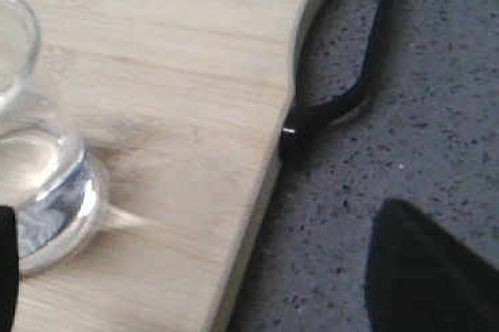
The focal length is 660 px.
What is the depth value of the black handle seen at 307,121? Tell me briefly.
Roughly 19.8 cm.

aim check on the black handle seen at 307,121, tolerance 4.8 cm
yes

